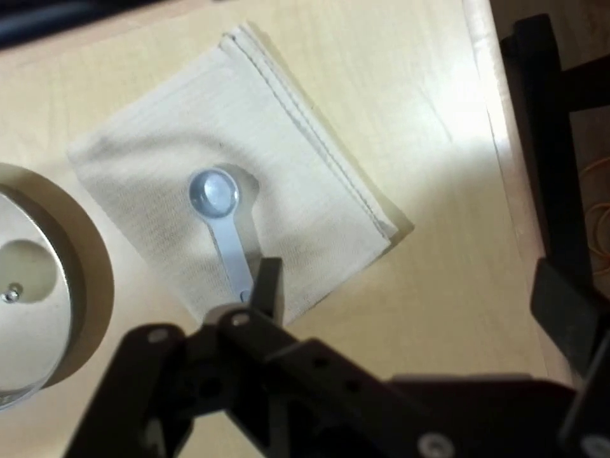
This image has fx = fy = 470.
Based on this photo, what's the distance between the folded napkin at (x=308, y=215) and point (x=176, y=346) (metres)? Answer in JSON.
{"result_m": 0.280}
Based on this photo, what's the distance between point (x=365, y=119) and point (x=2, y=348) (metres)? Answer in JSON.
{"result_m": 0.377}
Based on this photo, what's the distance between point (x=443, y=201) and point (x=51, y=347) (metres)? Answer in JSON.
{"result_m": 0.368}
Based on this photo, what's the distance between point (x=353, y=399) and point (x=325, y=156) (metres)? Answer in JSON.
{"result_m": 0.311}
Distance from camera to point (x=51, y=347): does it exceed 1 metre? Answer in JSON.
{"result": false}
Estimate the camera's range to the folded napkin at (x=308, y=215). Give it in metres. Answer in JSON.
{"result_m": 0.384}
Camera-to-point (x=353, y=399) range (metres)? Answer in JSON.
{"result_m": 0.082}
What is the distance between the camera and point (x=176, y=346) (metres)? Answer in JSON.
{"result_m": 0.109}
